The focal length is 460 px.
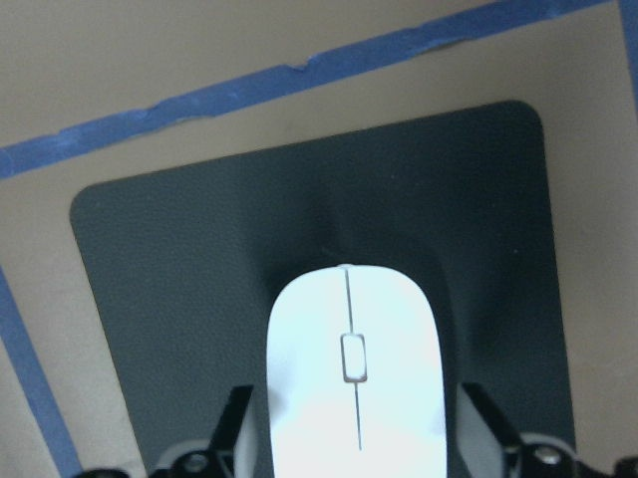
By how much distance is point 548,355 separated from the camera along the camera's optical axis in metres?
0.17

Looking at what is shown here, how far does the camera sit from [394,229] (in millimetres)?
164

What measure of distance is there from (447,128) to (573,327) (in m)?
0.09

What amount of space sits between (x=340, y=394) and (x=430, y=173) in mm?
81

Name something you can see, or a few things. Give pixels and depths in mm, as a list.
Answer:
- mouse (354, 388): 154 mm

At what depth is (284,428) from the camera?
0.15 meters

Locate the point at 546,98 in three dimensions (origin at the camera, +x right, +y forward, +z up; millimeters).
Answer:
(77, 159, 48)

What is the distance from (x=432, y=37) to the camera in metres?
0.15

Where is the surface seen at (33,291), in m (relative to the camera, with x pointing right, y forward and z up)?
(-0.103, 0.166, -0.019)

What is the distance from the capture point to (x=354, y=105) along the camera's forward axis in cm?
15.8

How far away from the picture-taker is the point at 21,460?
0.18 m

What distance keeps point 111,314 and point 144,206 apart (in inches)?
1.63

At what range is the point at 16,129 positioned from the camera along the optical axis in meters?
0.16

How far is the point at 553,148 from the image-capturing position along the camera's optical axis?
162 mm

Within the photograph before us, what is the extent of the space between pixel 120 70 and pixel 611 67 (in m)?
0.17
